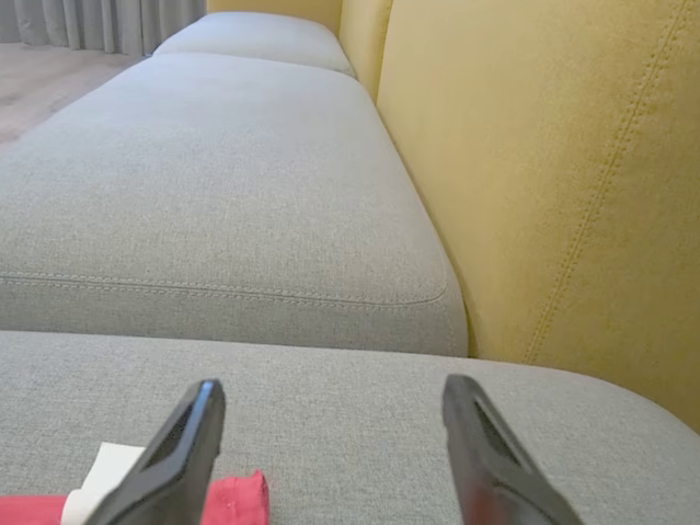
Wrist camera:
With the yellow backrest at (665,134) set to zero depth, the spot at pixel (662,385) sits at 8.4 centimeters.
Comparing how far the spot at pixel (693,123) and the spot at pixel (415,311) are from the camera, the farther is the spot at pixel (415,311).
Between the spot at pixel (55,151) and the yellow backrest at (665,134), the distance is 58.8 centimeters.
